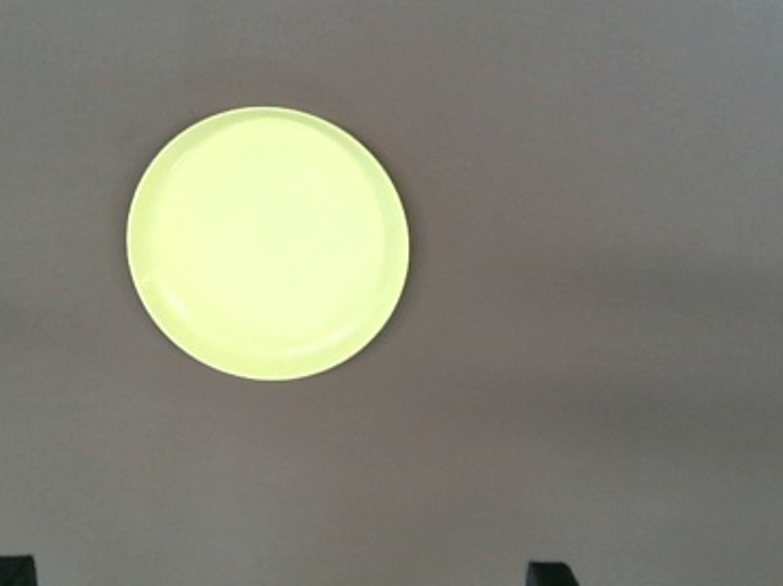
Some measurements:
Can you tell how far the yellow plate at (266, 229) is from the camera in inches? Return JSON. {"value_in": 21.8}
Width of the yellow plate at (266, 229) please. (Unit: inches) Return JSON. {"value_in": 7.3}
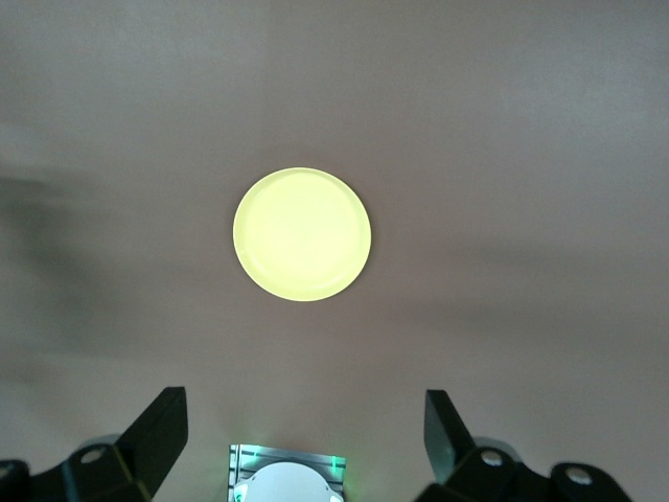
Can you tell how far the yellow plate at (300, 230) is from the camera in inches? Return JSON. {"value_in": 21.9}
